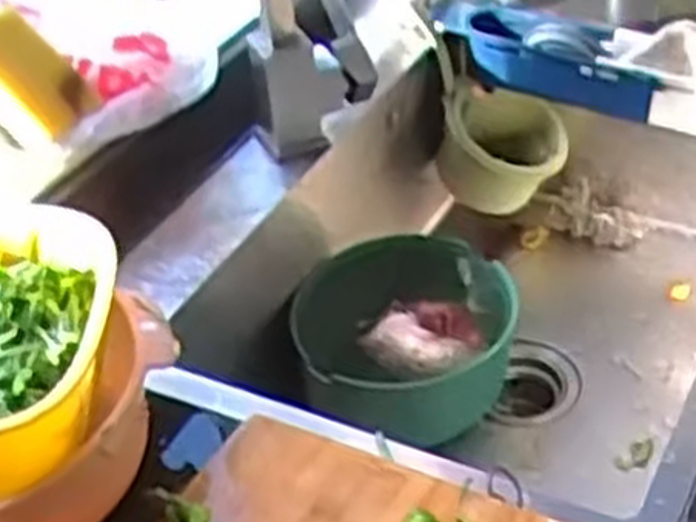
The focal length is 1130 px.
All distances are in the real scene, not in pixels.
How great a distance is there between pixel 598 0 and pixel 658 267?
29.1 cm

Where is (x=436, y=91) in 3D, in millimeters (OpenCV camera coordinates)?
(87, -163, 1112)

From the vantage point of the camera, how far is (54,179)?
87.4 centimetres

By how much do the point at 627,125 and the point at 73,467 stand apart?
2.138 ft

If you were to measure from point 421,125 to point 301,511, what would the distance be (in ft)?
1.88

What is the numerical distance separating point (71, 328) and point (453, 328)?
1.267ft

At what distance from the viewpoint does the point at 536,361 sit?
1.04 meters

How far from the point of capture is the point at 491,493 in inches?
25.14

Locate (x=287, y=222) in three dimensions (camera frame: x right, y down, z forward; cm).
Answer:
(-5.1, -3.2, 98.6)

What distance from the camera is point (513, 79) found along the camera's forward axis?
43.31 inches

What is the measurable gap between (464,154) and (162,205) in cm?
31.7

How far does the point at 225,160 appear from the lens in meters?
0.97

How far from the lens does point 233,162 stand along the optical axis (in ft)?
3.18

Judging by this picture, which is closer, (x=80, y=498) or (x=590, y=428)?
(x=80, y=498)

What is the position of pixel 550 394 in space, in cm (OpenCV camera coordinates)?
(18.5, 12.2, 102.0)

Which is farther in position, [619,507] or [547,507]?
[619,507]

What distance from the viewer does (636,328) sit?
104.8cm

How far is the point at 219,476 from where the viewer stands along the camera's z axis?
25.61 inches

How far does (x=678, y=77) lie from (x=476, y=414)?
0.34 meters

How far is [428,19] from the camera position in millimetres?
1113
